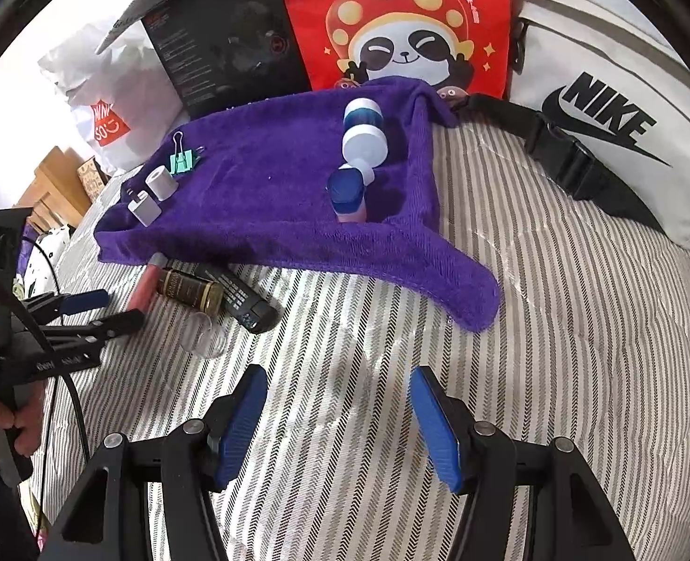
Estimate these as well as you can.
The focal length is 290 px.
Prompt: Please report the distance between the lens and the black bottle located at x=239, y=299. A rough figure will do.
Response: ~0.17 m

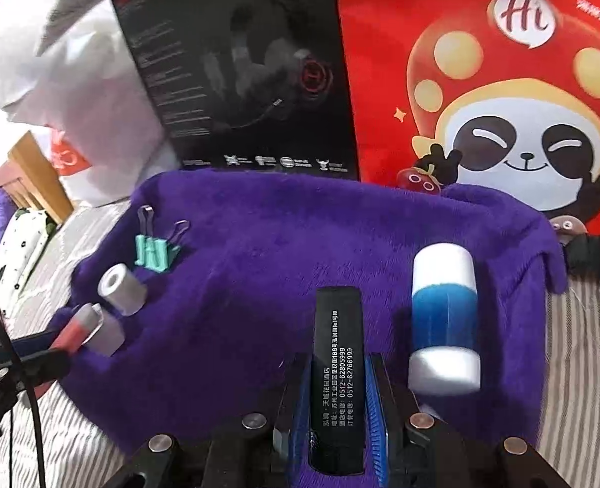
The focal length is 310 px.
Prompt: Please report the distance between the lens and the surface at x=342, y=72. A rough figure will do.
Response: ~0.18 m

